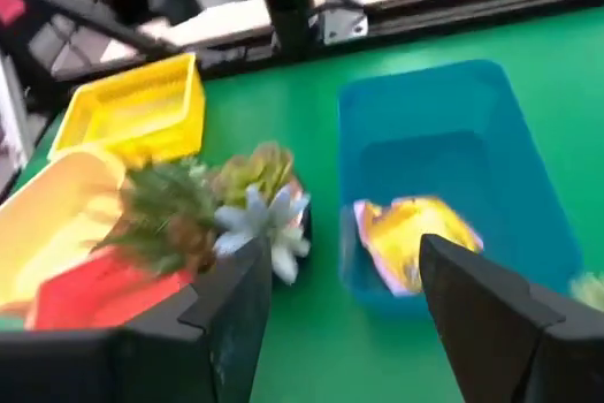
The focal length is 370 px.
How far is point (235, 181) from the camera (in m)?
0.259
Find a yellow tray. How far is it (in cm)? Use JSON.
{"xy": [136, 111], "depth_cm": 45.4}
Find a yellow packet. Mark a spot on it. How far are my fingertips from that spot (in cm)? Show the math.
Where the fingertips would meet: at (343, 258), depth ≈ 10.9 cm
Yellow packet: at (394, 225), depth ≈ 26.9 cm
Forward = object depth − fingertip depth = 26.9 − 10.9 = 16.0 cm
Right of the fingertips ≈ 5.2 cm
Down from the fingertips ≈ 0.3 cm
Distance = √(forward² + right² + down²) = √(16.0² + 5.2² + 0.3²) = 16.8 cm
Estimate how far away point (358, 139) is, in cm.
34.5
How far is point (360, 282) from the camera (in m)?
0.257
